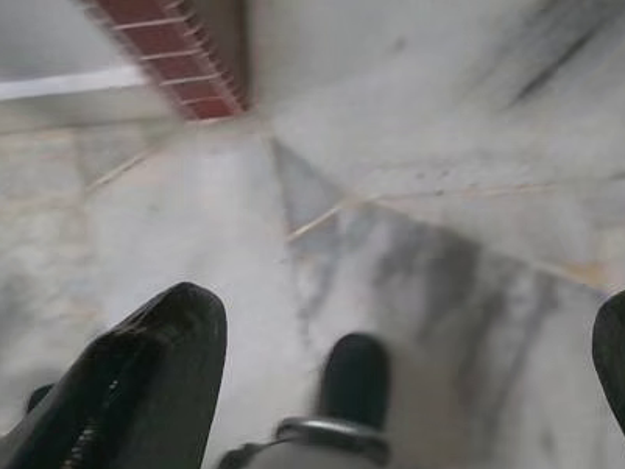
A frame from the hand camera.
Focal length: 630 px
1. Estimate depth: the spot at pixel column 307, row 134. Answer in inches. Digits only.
27.2
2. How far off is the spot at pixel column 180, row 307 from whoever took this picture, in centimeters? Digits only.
8.8
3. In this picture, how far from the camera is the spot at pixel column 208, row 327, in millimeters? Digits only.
92
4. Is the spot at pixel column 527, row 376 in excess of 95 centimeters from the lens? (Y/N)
N.
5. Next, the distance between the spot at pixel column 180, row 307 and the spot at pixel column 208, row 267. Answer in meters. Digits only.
0.602
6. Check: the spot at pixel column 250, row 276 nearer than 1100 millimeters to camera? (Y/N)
Y.
